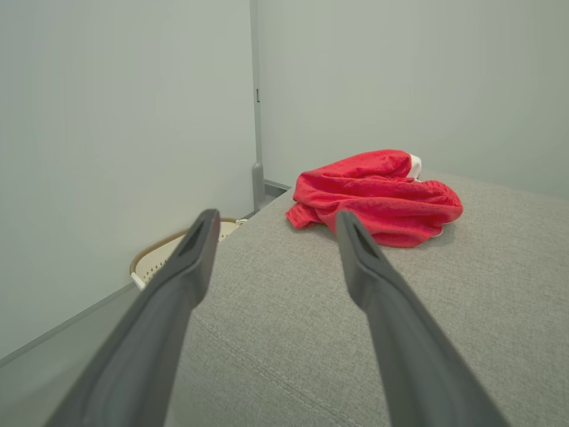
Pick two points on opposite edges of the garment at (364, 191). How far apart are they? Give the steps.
Real span ≈ 19.9 cm
Opposite edges: (298, 179), (462, 211)
Span in the image = sqrt((462 - 298)^2 + (211 - 179)^2) = 167 px
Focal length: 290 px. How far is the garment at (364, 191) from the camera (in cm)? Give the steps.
Depth = focal length * real span / span in the image = 290 * 19.9 / 167 = 34.6 cm
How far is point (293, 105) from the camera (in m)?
0.986
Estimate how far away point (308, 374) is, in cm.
23.7
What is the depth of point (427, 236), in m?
0.319
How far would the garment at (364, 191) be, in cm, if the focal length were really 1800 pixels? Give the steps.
Depth = focal length * real span / span in the image = 1800 * 19.9 / 167 = 214.5 cm
